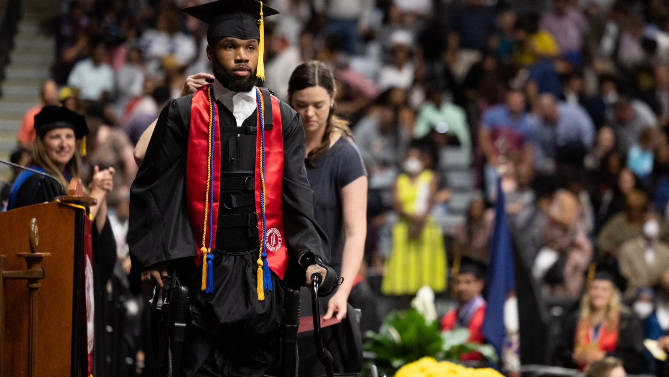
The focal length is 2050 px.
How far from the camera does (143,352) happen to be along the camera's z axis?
17547 millimetres

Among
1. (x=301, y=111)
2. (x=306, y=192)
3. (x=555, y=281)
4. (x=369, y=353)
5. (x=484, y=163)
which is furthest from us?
(x=484, y=163)

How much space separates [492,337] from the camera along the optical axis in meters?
17.8

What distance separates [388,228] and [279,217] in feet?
55.4

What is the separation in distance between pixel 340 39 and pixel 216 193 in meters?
22.7

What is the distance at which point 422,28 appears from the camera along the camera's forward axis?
32.4m

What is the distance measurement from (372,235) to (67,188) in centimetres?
1394

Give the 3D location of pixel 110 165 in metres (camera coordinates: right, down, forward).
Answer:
(-2.51, -0.26, 23.05)

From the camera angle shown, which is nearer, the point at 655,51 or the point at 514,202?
the point at 514,202

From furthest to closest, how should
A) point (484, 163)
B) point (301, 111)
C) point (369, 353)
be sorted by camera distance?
1. point (484, 163)
2. point (369, 353)
3. point (301, 111)

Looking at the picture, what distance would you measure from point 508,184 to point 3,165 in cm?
607

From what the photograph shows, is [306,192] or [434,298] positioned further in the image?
[434,298]

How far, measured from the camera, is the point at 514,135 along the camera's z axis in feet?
88.0

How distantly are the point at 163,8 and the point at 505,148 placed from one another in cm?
597

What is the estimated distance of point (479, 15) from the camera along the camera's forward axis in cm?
3137

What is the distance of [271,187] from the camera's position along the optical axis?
8594mm

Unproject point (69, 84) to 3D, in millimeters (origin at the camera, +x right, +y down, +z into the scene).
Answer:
(-3584, -1402, 27719)

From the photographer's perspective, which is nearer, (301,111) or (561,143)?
(301,111)

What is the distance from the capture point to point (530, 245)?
23625mm

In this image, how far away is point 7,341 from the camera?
9375mm

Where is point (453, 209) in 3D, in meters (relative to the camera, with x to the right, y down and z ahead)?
(1.60, 0.28, 27.67)

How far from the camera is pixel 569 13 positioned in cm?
3225

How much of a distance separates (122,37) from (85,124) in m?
17.4
